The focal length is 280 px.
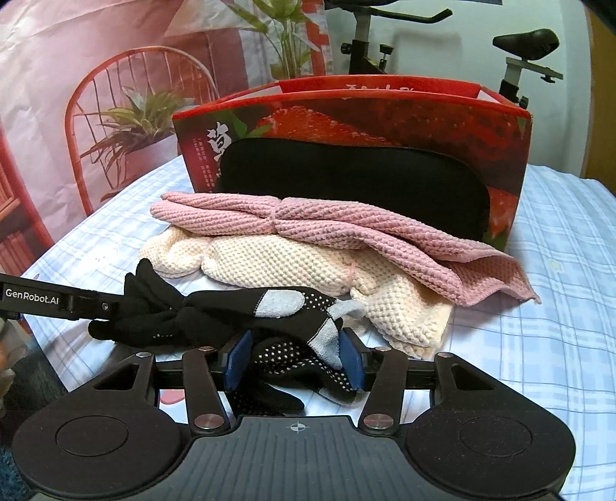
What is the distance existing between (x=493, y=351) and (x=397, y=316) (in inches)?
2.76

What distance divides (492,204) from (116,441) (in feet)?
0.74

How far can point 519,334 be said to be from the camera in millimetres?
141

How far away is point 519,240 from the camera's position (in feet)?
0.69

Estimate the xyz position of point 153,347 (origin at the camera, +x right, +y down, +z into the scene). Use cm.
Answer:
(-10.0, 5.5, 18.1)

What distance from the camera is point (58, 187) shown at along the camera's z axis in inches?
17.79

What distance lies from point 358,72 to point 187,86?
0.71 metres

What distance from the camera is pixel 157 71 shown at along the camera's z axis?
50.7 cm

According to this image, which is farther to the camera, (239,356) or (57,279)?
(57,279)

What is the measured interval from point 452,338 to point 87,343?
0.28 meters

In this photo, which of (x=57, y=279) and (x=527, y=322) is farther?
(x=57, y=279)

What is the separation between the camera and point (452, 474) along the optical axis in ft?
0.12

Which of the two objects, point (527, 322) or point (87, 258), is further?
point (87, 258)

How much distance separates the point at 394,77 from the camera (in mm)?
307

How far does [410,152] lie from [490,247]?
80 mm

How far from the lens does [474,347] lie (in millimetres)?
146

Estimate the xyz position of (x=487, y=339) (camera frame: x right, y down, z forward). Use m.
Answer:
(0.121, 0.044, 0.147)

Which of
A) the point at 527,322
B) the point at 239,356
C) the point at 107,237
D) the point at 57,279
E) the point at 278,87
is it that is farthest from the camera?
the point at 278,87

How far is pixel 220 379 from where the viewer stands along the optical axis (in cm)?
8.9

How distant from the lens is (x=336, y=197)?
20.3 centimetres

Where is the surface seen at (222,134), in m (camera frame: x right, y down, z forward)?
(-0.064, -0.119, 0.228)

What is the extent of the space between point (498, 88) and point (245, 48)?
991 mm

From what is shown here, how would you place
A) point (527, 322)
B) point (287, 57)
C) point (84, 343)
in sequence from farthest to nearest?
1. point (287, 57)
2. point (84, 343)
3. point (527, 322)
